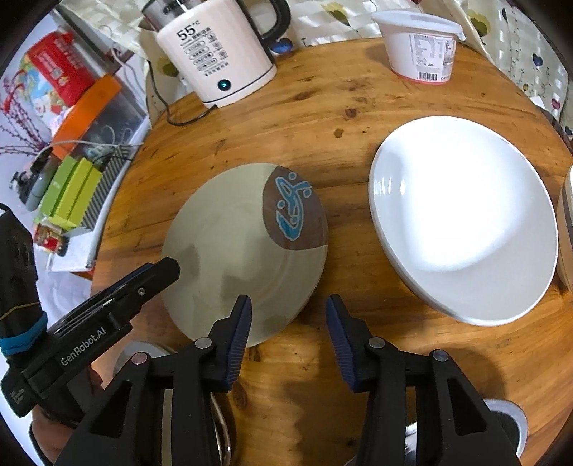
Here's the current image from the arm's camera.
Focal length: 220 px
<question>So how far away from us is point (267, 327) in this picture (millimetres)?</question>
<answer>127</answer>
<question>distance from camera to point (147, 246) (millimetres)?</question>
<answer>227</answer>
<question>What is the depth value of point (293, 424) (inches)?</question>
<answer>4.4</answer>
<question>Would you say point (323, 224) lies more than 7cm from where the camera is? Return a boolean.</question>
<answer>True</answer>
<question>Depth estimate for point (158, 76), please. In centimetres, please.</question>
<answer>35.6</answer>
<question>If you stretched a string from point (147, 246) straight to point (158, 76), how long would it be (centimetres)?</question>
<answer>45.8</answer>
